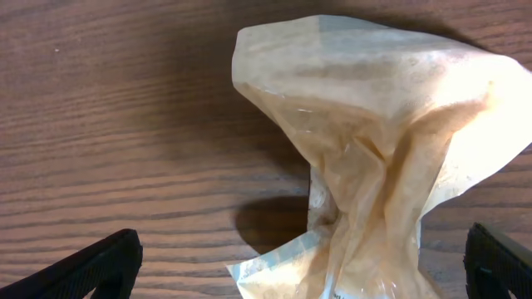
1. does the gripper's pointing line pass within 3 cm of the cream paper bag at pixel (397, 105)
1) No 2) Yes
1
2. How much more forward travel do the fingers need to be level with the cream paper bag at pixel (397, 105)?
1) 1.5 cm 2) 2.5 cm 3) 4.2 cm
3
